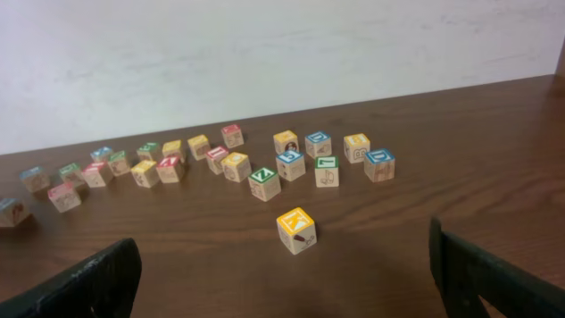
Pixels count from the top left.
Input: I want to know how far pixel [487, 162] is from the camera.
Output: Around 38.8 cm.
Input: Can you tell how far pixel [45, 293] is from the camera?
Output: Estimated at 6.2 cm.
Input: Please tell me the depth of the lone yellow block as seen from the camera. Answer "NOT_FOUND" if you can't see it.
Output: 29.1 cm.
